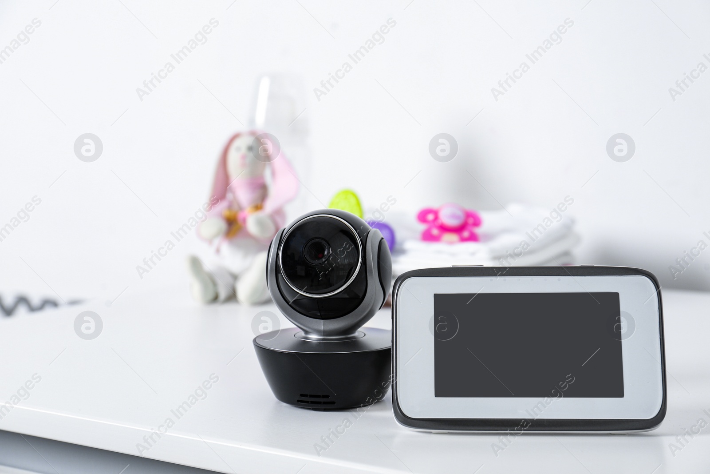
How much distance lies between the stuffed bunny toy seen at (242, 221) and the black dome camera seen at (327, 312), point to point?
32.3 centimetres.
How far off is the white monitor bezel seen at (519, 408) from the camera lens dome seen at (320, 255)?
13.2 centimetres.
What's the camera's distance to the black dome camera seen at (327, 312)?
43.4 centimetres.
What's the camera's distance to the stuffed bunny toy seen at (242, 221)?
73.9 centimetres.
